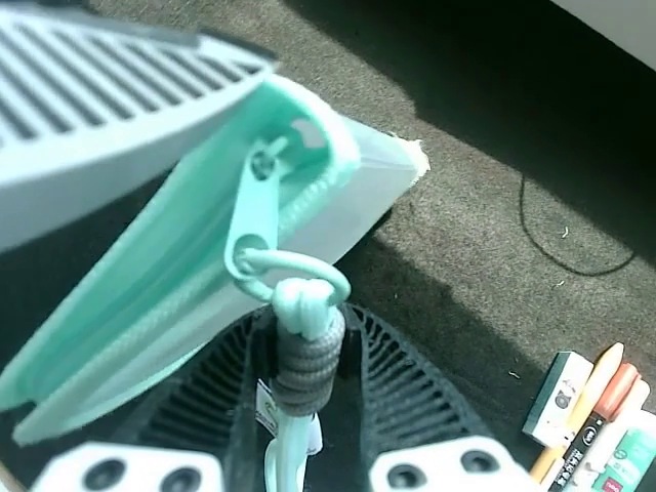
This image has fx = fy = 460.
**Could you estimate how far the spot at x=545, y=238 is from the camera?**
13.1 in.

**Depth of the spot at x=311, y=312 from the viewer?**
Estimated at 4.6 in.

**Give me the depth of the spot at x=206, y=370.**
That's 4.1 in.

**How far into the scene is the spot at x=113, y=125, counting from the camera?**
I'd estimate 2.5 in.

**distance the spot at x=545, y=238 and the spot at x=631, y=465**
Close to 6.0 in.

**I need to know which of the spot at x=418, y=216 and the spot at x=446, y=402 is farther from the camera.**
It's the spot at x=418, y=216.

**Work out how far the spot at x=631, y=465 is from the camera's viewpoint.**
About 11.2 in.

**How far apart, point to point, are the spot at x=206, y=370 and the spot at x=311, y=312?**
I'd say 1.1 in.

